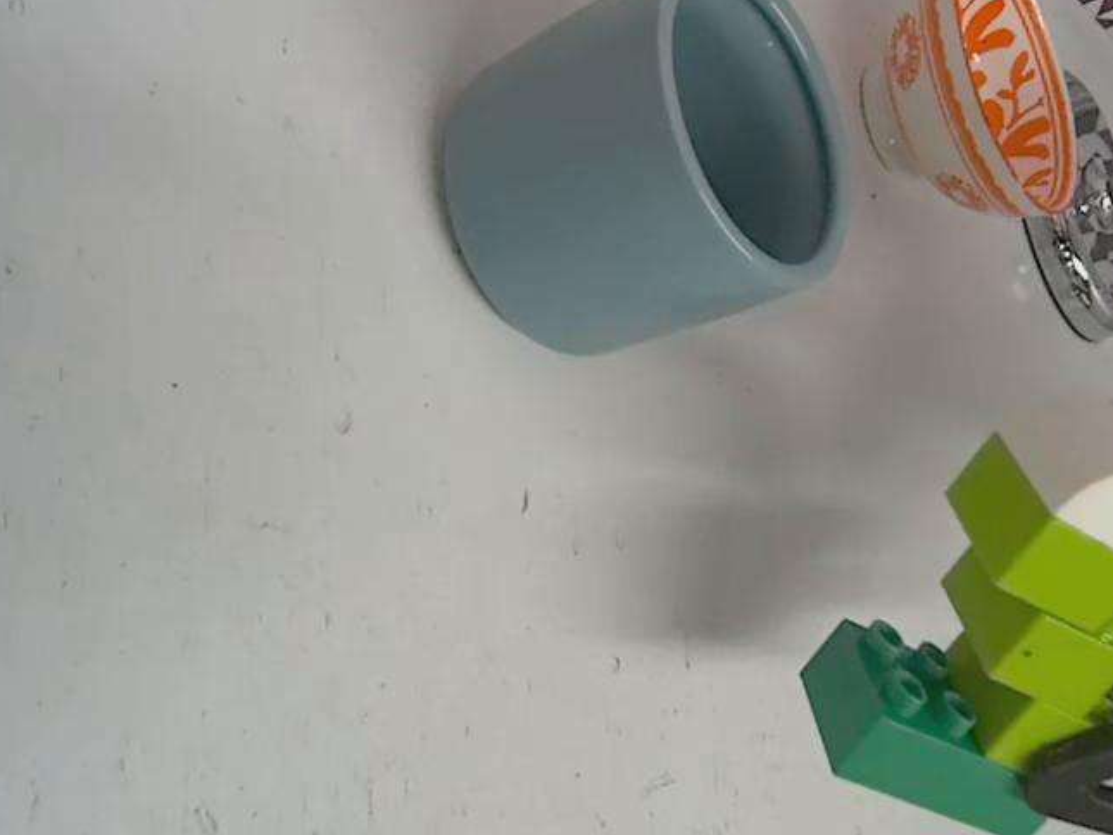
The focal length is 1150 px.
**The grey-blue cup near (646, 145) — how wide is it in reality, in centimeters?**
10.1 centimeters

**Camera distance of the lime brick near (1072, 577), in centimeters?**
26.4 centimeters

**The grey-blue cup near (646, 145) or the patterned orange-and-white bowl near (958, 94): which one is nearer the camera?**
The grey-blue cup

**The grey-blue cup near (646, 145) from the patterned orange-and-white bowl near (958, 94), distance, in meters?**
0.226 meters

